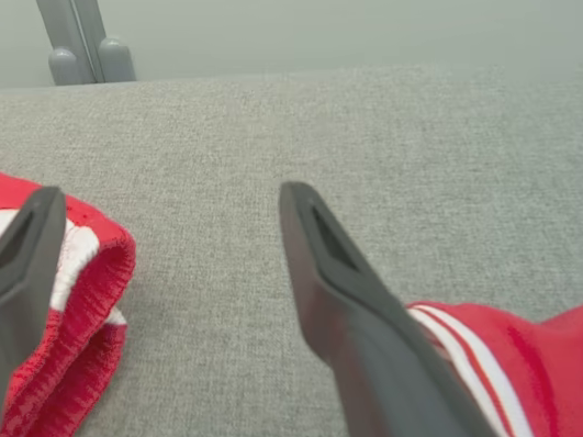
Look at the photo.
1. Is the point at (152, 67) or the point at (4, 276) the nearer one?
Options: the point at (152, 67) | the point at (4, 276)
the point at (4, 276)
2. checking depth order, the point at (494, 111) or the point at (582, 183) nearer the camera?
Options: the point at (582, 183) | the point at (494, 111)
the point at (582, 183)
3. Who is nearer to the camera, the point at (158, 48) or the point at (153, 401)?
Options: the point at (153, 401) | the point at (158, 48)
the point at (153, 401)
